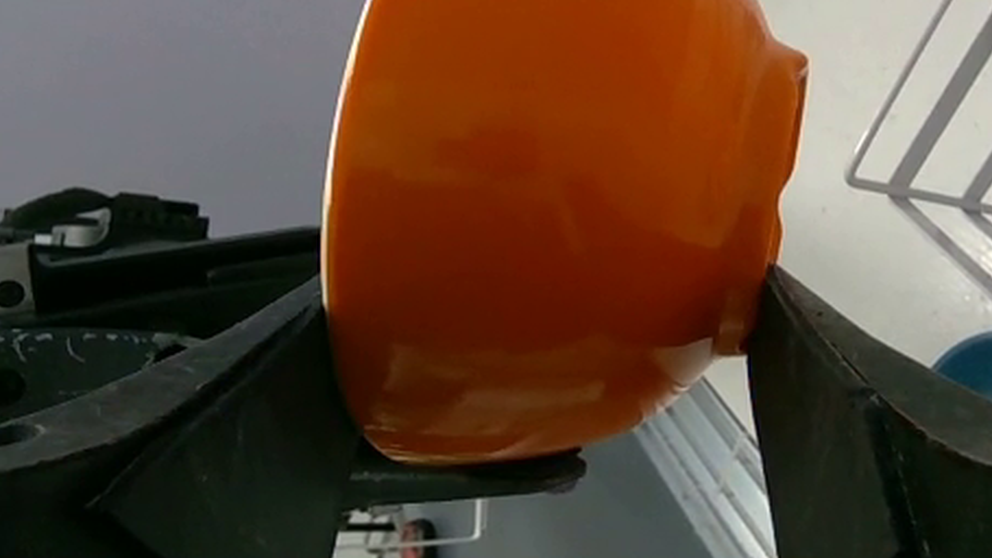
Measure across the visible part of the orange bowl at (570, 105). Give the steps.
True size ≈ 6.7 cm
Edges: (336, 126), (776, 205)
Size in pixels = sqrt((776 - 336)^2 + (205 - 126)^2) = 447 px
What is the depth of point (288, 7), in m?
0.830
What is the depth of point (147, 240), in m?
0.309
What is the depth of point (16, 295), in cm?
18.7
